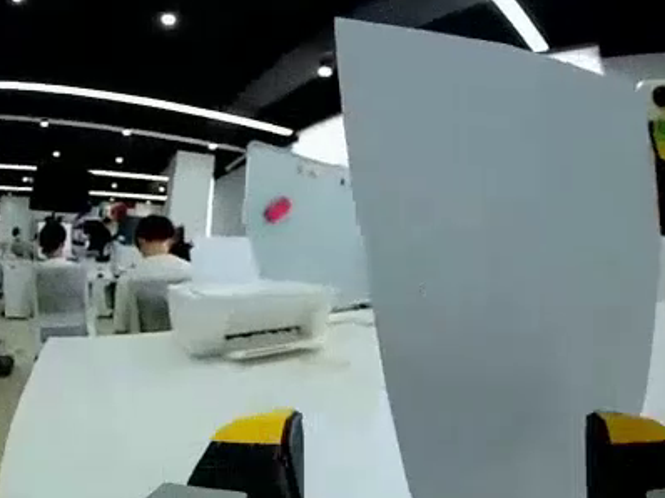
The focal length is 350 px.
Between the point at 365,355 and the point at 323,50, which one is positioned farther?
the point at 323,50

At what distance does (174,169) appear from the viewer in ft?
17.794

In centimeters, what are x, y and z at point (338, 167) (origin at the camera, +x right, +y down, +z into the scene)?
(1.7, -34.7, 150.0)

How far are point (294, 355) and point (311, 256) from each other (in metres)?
0.623

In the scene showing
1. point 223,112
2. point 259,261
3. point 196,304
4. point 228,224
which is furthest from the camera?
point 228,224

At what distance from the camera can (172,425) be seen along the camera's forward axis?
429 millimetres

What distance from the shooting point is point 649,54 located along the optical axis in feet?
5.051

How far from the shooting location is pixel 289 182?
1.325 metres

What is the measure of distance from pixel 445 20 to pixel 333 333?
8.252 feet

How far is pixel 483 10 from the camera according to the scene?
2032mm

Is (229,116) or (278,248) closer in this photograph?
(278,248)

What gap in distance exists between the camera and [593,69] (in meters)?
1.927

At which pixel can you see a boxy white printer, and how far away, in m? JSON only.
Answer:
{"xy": [253, 315], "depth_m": 0.853}

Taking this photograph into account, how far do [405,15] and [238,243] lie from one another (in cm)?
226.1

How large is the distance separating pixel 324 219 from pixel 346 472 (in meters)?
1.166

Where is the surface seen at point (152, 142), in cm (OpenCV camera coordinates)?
(-316.3, -171.1, 521.8)

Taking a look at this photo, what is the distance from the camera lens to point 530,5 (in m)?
1.871

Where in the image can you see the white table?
(122, 435)

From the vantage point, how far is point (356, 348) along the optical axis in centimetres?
88.2
